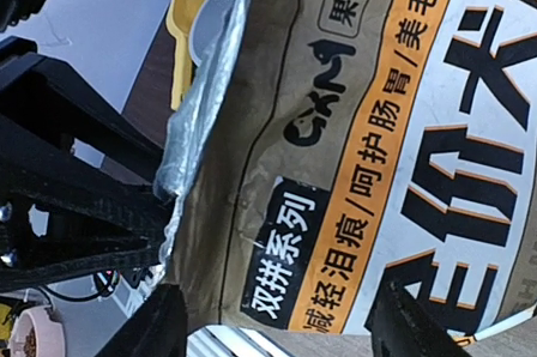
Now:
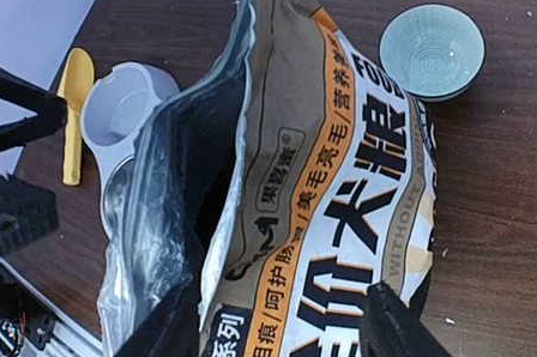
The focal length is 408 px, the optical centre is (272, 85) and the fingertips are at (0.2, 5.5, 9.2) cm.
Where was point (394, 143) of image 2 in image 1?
out of view
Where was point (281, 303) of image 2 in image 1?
[375, 188]
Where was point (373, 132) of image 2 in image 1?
out of view
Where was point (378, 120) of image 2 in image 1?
out of view
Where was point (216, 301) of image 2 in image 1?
[274, 171]
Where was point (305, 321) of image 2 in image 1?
[413, 222]
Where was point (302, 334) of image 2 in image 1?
[408, 242]
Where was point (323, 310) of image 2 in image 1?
[442, 208]
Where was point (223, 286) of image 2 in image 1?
[287, 152]
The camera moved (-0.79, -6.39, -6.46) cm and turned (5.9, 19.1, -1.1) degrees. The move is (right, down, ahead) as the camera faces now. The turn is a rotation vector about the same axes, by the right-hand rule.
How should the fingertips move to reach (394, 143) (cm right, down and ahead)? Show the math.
Same point in image 1: out of view, so can't triangulate
Depth by eye ~ 22.1 cm
Right of the camera ~ 6.9 cm
Down from the camera ~ 3.2 cm
From the fingertips = (right, down, depth) - fingertips = (6.9, 3.2, 22.1) - (0.2, 5.5, 9.2) = (6.7, -2.3, 12.9) cm
Between the fingers? no
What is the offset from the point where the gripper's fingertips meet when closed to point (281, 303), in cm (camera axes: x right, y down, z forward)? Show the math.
Same point in image 1: (375, 188)
Lens distortion: too large to triangulate
Depth by eye ~ 17.4 cm
Right of the camera ~ 0.4 cm
Down from the camera ~ 10.3 cm
From the fingertips = (right, down, depth) - fingertips = (0.4, 10.3, 17.4) - (0.2, 5.5, 9.2) = (0.2, 4.8, 8.2) cm
Between the fingers? no
